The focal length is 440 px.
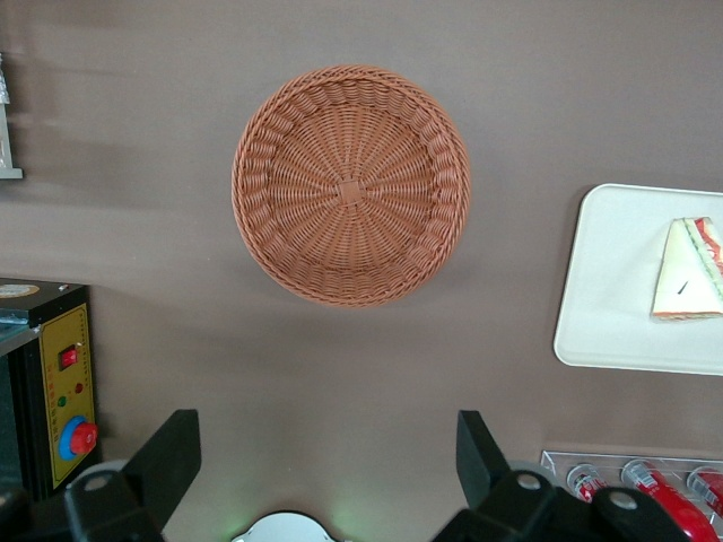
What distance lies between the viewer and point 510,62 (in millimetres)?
557

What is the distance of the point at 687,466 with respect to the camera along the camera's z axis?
69.5 centimetres

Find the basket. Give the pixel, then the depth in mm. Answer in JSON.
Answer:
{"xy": [351, 185], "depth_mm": 576}

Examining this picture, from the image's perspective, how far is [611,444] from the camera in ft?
2.270

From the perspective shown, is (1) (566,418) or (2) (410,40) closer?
(2) (410,40)

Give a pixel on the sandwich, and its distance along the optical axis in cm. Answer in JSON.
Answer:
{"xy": [686, 270], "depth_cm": 57.9}

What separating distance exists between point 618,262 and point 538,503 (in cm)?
61.6

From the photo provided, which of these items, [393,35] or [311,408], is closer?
[393,35]

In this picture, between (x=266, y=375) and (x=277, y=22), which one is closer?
(x=277, y=22)

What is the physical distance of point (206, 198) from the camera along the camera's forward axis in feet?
1.950

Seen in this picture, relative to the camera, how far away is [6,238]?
606 mm

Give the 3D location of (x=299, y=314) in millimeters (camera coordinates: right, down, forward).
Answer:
(-94, 54, 635)

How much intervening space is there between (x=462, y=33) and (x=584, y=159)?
0.758ft

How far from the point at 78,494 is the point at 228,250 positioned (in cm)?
53.3

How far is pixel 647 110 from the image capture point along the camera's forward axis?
1.874ft

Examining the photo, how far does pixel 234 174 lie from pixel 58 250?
296mm

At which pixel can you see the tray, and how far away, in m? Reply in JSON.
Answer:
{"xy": [615, 294], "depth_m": 0.629}

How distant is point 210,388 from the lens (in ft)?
2.174

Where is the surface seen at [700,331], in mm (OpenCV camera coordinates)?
(497, 81, 644)

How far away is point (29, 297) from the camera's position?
1.796ft
